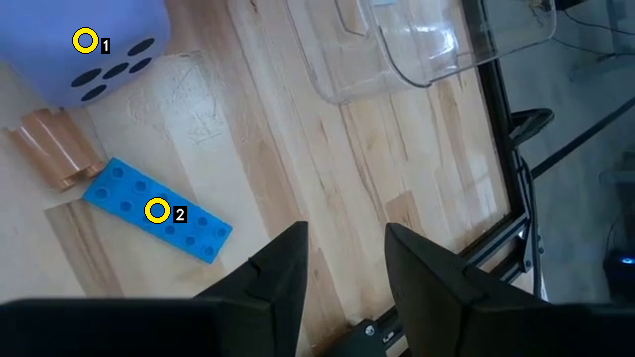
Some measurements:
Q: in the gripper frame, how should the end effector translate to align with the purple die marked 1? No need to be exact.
left: 12cm, then up: 6cm
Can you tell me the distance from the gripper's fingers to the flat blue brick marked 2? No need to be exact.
17cm
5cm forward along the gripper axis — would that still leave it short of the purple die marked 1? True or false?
true
